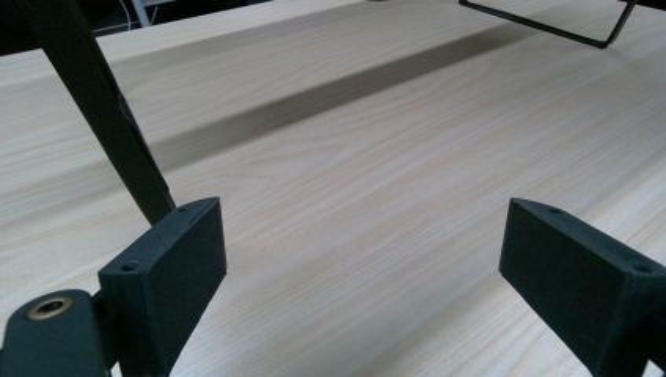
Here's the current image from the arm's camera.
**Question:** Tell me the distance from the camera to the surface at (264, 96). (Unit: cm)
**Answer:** 34

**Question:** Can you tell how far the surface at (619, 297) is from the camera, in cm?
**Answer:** 7

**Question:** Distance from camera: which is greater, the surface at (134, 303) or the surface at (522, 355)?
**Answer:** surface at (522, 355)

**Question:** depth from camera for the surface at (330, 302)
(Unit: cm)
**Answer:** 19

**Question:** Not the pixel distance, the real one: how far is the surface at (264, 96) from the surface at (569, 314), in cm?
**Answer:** 32

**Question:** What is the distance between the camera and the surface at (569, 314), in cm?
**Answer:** 8

